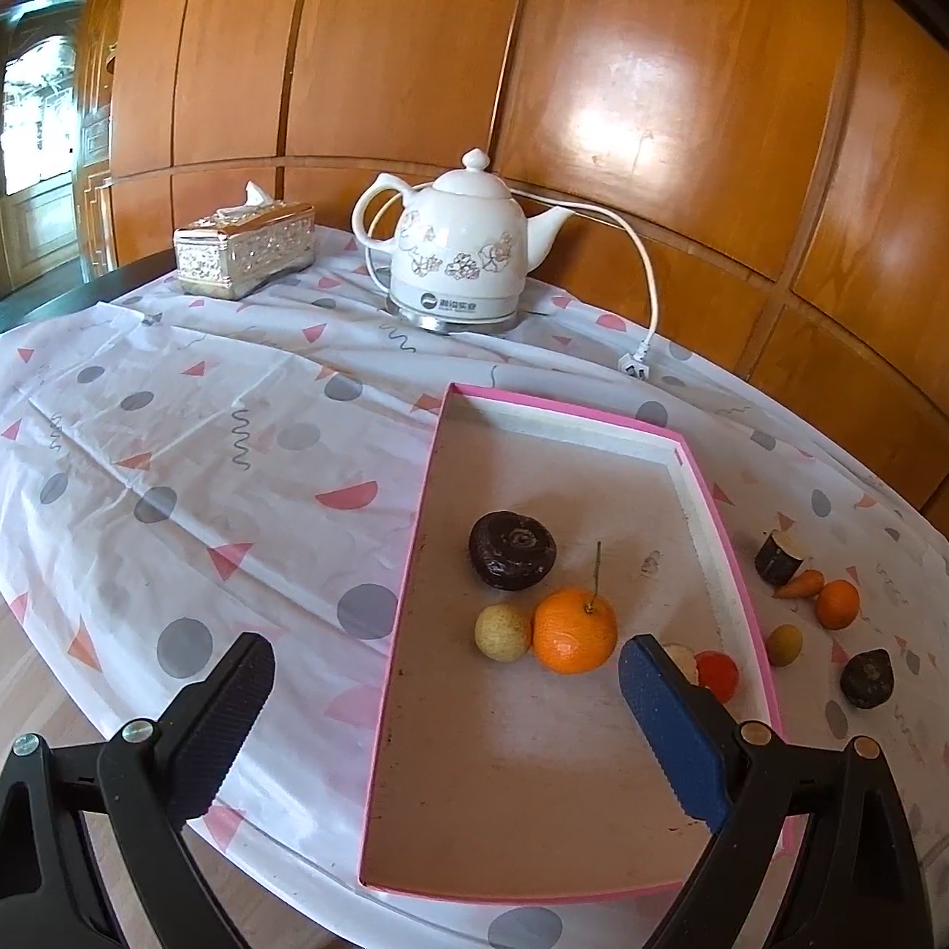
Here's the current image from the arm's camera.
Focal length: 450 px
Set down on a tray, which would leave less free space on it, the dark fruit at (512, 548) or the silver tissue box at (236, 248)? The silver tissue box
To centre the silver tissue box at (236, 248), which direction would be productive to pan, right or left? Left
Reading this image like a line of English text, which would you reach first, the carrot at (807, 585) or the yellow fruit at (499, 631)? The yellow fruit
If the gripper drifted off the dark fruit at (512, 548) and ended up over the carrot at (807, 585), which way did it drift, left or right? Right
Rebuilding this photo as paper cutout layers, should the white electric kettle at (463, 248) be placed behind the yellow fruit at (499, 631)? Yes
